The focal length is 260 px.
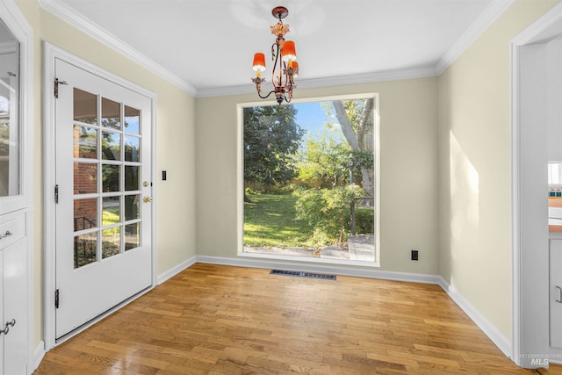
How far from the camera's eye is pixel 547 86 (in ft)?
5.65

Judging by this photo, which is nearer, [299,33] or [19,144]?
[19,144]

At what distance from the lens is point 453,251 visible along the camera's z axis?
263 centimetres

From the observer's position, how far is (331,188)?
3492mm

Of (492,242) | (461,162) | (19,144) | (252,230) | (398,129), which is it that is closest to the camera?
(19,144)

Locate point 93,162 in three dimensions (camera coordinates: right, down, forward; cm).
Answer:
(-157, -21, 220)

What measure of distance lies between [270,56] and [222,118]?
1239mm

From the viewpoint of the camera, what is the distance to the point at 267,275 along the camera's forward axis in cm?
324

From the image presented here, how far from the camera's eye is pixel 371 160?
3.33 meters

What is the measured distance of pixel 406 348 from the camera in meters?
1.84

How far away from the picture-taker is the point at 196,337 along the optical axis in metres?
1.96

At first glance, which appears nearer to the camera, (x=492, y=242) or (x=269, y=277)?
(x=492, y=242)

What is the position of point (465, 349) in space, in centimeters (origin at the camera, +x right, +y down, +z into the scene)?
(129, 113, 183)

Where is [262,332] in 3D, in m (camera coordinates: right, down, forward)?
(-0.14, 1.12, 2.03)

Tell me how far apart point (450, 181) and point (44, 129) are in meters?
3.48

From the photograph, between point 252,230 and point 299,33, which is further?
point 252,230

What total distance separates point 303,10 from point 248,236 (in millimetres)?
2816

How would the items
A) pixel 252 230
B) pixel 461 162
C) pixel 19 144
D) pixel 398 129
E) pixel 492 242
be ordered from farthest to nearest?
1. pixel 252 230
2. pixel 398 129
3. pixel 461 162
4. pixel 492 242
5. pixel 19 144

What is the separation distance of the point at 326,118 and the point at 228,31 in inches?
66.8

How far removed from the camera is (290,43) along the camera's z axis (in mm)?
1683

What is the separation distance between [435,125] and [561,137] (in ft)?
3.99

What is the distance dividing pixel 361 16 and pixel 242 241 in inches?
114

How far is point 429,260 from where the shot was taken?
300cm
